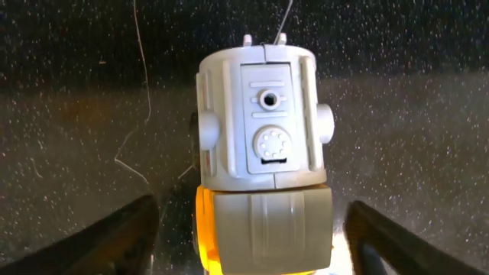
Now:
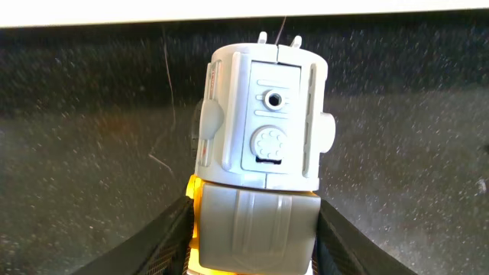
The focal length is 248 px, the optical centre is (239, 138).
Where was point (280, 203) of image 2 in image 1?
moved
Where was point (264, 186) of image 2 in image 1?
moved
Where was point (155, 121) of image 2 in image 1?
[122, 111]
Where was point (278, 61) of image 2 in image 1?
moved
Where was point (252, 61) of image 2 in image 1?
moved
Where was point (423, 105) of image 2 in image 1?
[480, 90]
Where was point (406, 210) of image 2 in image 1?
[453, 228]
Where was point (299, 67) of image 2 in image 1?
moved
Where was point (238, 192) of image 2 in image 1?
moved
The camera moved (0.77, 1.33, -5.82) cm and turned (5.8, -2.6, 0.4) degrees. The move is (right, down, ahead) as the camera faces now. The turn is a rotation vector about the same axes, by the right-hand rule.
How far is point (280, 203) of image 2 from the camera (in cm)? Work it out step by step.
Match in image 1: it moved, so can't triangulate
Depth ≈ 8.3 cm
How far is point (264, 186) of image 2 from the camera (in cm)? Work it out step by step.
Match in image 1: it moved, so can't triangulate
Depth ≈ 8.3 cm
